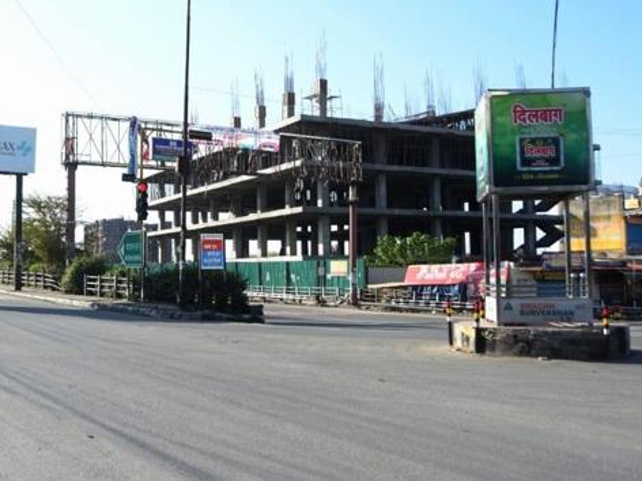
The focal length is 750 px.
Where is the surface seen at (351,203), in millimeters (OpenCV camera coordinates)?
(1782, -2192, 44302)

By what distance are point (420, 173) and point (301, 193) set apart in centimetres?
1179

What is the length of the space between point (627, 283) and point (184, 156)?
26398mm

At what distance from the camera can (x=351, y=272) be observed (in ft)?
143

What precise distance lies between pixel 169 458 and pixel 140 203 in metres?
21.3

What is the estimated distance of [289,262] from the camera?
5427 cm

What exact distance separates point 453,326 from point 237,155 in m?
37.7

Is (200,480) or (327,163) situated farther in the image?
(327,163)

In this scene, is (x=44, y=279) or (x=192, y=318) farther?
(x=44, y=279)

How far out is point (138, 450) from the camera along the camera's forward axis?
678cm

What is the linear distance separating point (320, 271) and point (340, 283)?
2342 mm

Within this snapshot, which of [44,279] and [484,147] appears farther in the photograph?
[44,279]

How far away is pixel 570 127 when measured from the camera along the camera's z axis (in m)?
16.7

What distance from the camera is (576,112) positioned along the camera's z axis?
16691mm

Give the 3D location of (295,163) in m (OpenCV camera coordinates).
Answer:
(-1.63, -4.96, 48.58)

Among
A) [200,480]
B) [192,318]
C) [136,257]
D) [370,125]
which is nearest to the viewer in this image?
[200,480]

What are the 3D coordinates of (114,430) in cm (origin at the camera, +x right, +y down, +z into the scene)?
(-210, 194, 757)

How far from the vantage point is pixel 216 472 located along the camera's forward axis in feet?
20.1

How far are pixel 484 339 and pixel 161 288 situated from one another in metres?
18.3

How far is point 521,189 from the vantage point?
16.9 m

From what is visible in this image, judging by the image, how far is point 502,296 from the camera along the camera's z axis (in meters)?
16.9

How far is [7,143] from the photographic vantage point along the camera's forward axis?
4686cm

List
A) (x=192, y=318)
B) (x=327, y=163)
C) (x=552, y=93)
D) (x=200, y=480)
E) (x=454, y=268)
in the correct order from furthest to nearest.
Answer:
(x=327, y=163) → (x=454, y=268) → (x=192, y=318) → (x=552, y=93) → (x=200, y=480)
